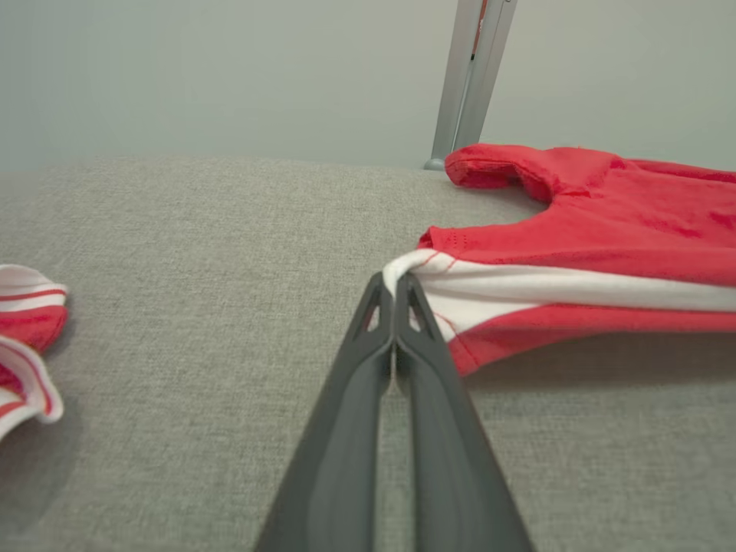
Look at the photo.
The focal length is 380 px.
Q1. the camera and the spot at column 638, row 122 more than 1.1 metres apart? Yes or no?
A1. No.

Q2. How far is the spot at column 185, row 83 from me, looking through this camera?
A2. 0.533 metres.

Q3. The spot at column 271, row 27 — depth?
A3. 0.484 metres.

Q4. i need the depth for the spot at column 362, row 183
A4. 0.267 metres.

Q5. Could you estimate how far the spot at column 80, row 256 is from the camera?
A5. 0.196 metres.

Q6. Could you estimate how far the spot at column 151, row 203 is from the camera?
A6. 0.235 metres.

